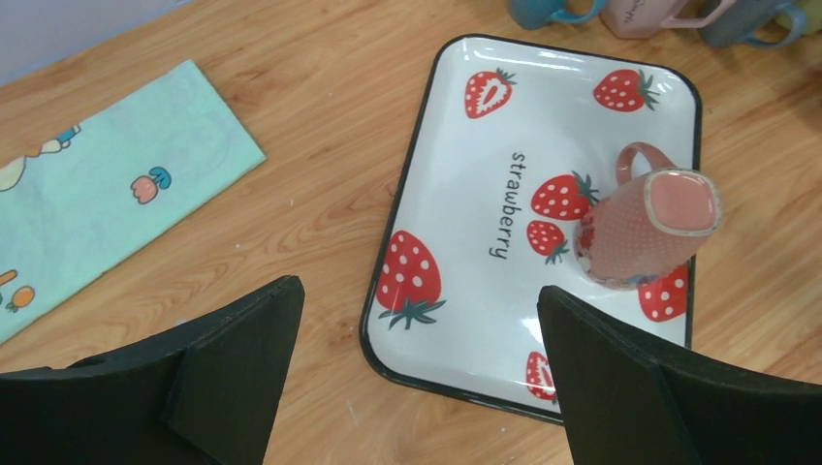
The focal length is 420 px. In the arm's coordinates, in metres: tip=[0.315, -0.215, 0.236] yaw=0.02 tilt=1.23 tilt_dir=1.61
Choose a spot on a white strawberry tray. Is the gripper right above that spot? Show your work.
White strawberry tray: pixel (521, 125)
Where the gripper would land: (431, 350)
Error right in the image ≈ 0.088 m
Error up in the image ≈ 0.217 m
Image right, in the arm's axes = (cos(yaw), sin(yaw)) = (cos(0.02), sin(0.02)) = (1.000, 0.020)
Image up, in the arm's axes = (-sin(yaw), cos(yaw)) = (-0.020, 1.000)
Move = error right * image right + error up * image up = 0.088 * (1.000, 0.020) + 0.217 * (-0.020, 1.000) = (0.084, 0.219) m
Goal = tip + move = (0.315, -0.215) + (0.084, 0.219) = (0.399, 0.004) m
Length of the move = sqrt(0.084^2 + 0.219^2) = 0.235 m
Lined up (within 0.02 m)? 0.235 >= 0.02, so no
